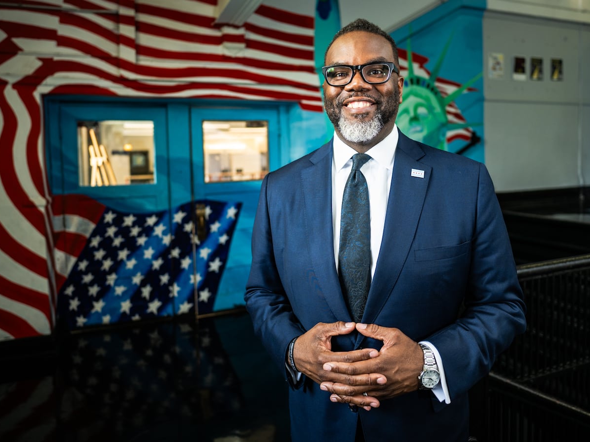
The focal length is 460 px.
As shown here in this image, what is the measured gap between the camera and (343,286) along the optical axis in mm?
1180

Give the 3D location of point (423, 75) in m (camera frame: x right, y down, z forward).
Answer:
(1.73, -1.97, 6.21)

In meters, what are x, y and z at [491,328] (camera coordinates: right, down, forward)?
(0.47, 0.26, 1.11)

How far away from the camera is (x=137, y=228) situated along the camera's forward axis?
4402 millimetres

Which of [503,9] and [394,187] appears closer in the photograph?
[394,187]

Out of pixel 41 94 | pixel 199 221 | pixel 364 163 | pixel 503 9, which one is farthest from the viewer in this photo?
pixel 503 9

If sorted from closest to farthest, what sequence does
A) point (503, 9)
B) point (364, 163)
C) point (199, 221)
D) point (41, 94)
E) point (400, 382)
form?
point (400, 382)
point (364, 163)
point (41, 94)
point (199, 221)
point (503, 9)

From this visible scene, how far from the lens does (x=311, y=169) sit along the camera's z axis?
4.24ft

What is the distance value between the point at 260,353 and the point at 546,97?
567cm

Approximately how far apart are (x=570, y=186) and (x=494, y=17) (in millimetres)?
2798

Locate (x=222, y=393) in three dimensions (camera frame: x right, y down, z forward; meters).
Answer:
(-0.49, 1.16, 3.06)

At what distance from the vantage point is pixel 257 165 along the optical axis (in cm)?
493

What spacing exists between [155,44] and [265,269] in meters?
3.55

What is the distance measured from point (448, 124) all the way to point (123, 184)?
423cm

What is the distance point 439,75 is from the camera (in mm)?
6138

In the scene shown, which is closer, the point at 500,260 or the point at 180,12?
the point at 500,260

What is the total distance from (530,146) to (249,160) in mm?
4282

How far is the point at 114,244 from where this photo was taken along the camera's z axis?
14.2ft

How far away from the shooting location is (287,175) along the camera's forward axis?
4.38 feet

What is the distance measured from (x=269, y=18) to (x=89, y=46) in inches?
68.4

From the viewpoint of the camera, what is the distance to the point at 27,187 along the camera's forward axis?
3.73m

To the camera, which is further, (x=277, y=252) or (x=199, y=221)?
(x=199, y=221)

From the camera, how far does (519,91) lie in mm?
6488
